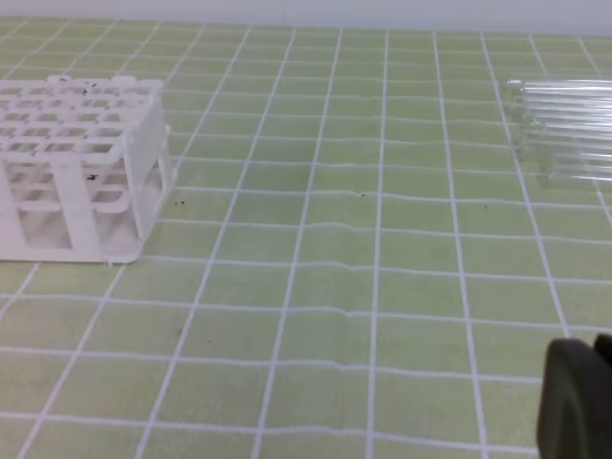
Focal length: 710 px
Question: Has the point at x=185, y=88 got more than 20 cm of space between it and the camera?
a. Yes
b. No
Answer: a

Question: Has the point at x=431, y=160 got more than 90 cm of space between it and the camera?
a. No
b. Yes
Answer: a

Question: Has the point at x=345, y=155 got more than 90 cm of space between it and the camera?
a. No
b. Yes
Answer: a

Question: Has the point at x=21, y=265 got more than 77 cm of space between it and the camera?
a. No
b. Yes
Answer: a

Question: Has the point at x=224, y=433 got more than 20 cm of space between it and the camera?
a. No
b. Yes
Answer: b

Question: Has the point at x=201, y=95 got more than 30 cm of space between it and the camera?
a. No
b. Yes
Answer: b

